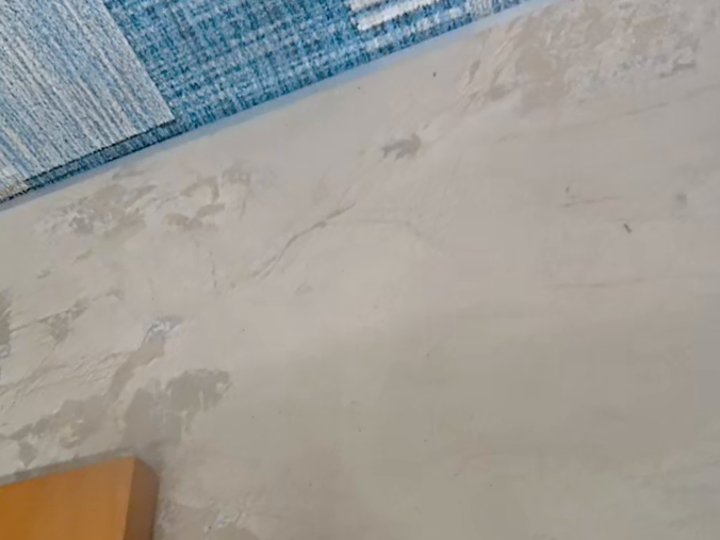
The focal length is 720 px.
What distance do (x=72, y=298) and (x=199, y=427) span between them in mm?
142

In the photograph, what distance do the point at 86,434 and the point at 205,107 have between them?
240 millimetres

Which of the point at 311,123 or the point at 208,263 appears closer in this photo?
the point at 208,263

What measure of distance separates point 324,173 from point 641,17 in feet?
0.60

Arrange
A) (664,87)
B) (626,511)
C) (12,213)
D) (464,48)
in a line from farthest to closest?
1. (12,213)
2. (464,48)
3. (664,87)
4. (626,511)

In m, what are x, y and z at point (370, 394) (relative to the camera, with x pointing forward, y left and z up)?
(0.316, -0.004, -0.053)

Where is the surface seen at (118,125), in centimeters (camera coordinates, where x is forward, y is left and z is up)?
(52.2, 17.2, 9.3)

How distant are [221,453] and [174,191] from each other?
0.19 metres

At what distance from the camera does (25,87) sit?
1.636ft

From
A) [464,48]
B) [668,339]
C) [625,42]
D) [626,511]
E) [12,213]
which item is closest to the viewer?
[626,511]

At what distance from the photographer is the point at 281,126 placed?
0.45 meters

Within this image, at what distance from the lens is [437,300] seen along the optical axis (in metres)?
0.33

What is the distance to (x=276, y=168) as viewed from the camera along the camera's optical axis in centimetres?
43.1

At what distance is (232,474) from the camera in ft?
1.04

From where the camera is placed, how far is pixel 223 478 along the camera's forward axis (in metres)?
0.32

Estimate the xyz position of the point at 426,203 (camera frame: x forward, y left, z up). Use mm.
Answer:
(372, -33, 29)

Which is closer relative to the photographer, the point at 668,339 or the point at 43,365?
the point at 668,339

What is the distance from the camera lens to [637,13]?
39.9 cm

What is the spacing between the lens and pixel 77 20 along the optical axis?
0.47 meters

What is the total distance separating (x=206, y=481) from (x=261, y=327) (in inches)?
3.14

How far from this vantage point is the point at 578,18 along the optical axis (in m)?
0.41

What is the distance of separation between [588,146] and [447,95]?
0.09 meters
